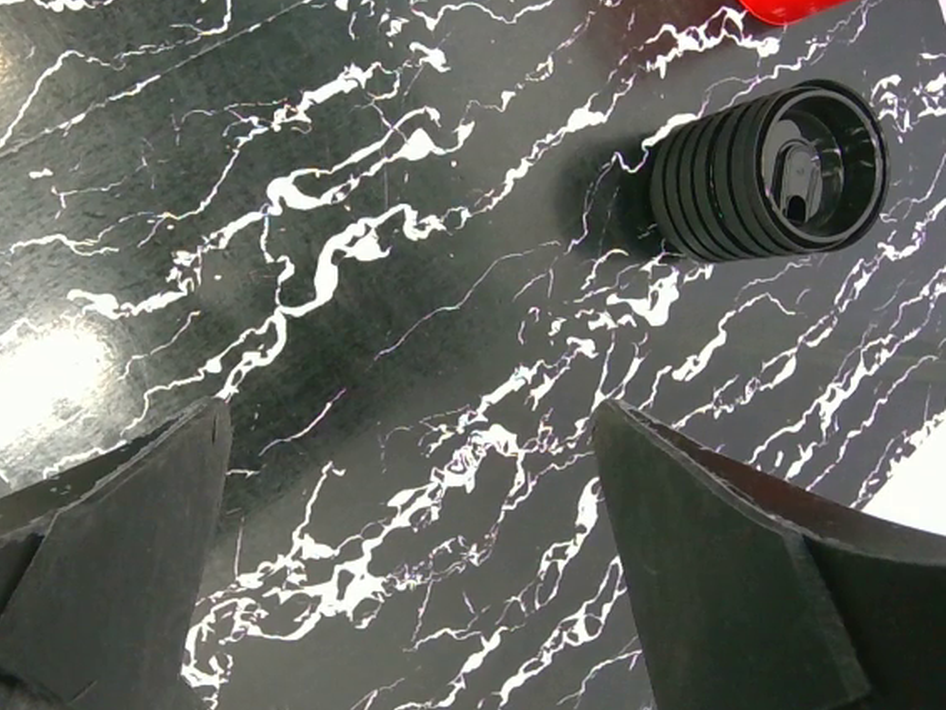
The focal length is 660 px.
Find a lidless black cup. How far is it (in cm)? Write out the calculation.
Location: (776, 176)
Endpoints: (745, 104), (795, 255)
Size in the image = √((795 - 745)² + (255 - 104)²) = 159 px
Physical size ≈ 8.4 cm
Distance from the camera = focal length · physical size / size in the image = 660 · 8.4 / 159 = 34.9 cm
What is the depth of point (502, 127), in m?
0.371
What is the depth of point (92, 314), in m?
0.299
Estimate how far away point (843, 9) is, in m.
0.468
